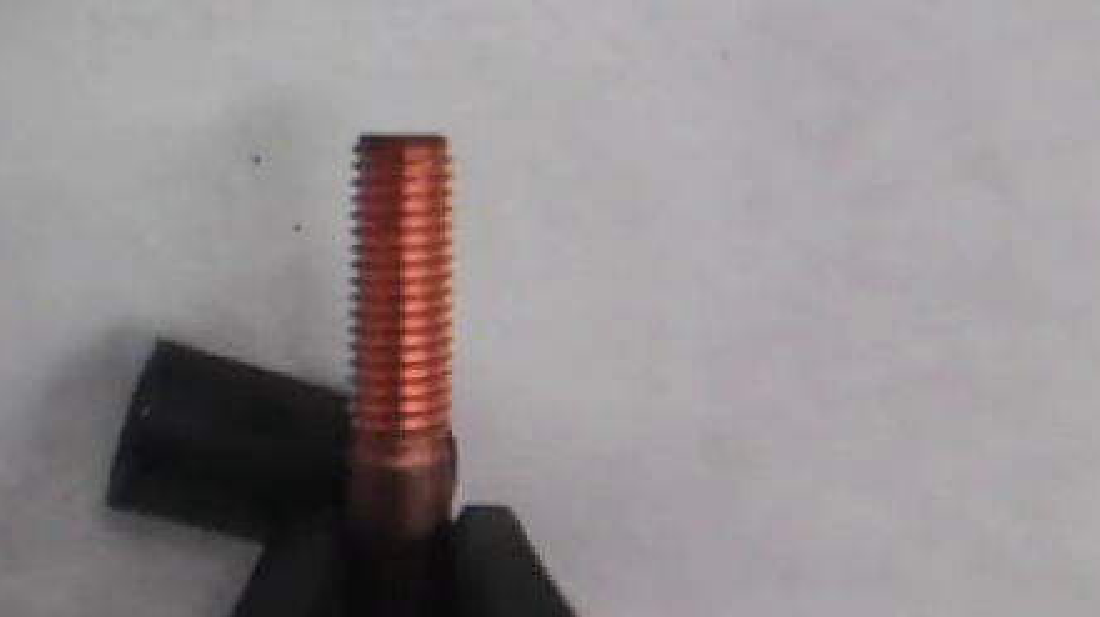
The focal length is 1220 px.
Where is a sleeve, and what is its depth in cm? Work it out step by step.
Position in the image: (191, 425)
Edges: (215, 530), (255, 367)
Apparent size = √((255 - 215)² + (530 - 367)²) = 168 px
Actual size ≈ 1.8 cm
Depth = focal length · actual size / apparent size = 1220 · 1.8 / 168 = 13.1 cm
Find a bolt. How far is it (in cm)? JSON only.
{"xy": [403, 293], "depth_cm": 10.5}
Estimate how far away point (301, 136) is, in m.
0.138
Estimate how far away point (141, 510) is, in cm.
13.6
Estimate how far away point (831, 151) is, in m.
0.150
